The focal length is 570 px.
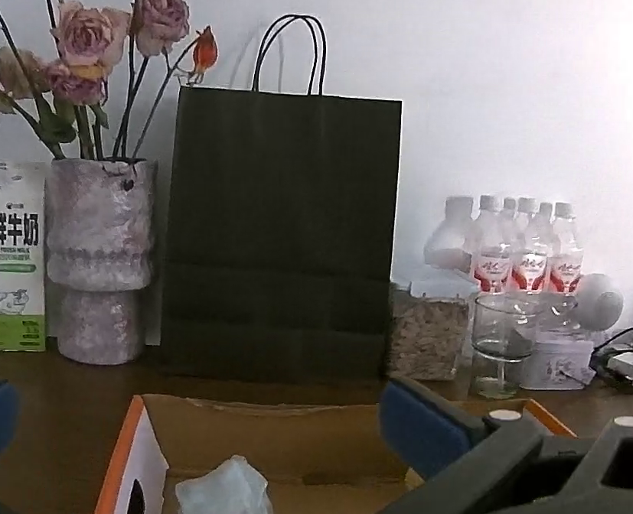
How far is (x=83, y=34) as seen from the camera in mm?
474

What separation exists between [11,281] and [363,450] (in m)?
0.457

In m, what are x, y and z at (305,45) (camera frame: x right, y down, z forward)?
(-0.008, -0.275, 0.713)

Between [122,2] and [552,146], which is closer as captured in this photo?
[122,2]

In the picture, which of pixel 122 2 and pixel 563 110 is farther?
pixel 563 110

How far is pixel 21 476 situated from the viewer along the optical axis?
0.388m

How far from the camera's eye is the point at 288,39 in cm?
70.8

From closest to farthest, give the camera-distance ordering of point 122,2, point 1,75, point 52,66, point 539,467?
1. point 539,467
2. point 52,66
3. point 1,75
4. point 122,2

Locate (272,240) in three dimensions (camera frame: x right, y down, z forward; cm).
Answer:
(-4.8, -1.8, 63.6)

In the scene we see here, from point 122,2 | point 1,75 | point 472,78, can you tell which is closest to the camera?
point 1,75

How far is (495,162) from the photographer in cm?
77.2

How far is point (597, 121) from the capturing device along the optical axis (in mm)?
784

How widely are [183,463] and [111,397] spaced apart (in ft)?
0.563

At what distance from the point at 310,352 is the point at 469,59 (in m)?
0.448

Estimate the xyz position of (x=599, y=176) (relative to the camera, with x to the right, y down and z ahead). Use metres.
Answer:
(0.441, -0.117, 0.798)

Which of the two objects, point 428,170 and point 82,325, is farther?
point 428,170

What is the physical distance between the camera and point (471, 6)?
2.397 ft

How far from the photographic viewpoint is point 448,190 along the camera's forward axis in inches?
30.32

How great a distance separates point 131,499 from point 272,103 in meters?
0.450

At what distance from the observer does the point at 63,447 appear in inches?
17.56

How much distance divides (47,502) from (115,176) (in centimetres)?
35.9

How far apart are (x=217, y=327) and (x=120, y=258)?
0.136 m

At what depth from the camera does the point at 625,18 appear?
76.4 cm
